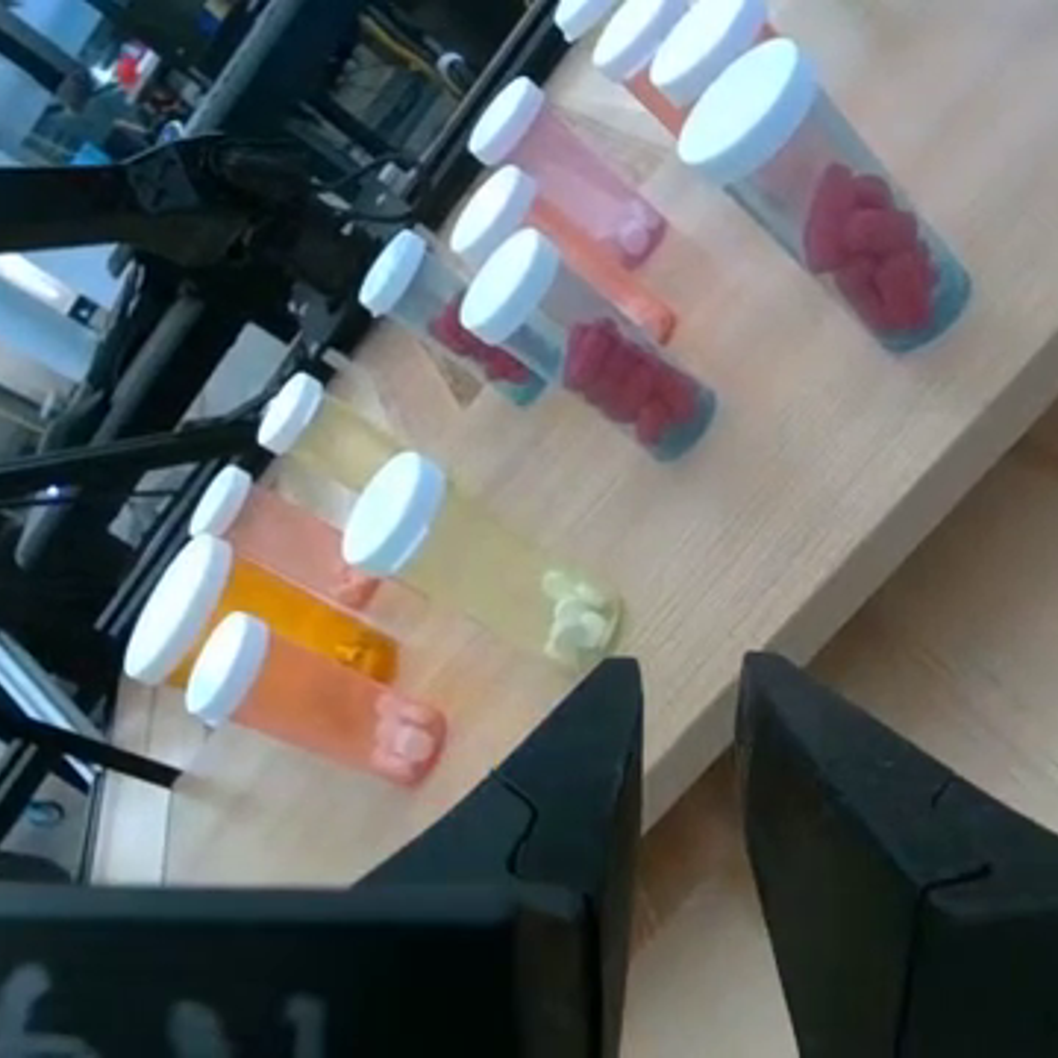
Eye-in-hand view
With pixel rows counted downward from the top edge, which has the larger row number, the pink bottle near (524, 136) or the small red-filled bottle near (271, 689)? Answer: The small red-filled bottle
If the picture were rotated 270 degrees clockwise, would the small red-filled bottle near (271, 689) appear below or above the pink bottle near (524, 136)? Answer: Below
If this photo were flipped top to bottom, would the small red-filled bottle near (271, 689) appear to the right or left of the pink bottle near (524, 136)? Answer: Left
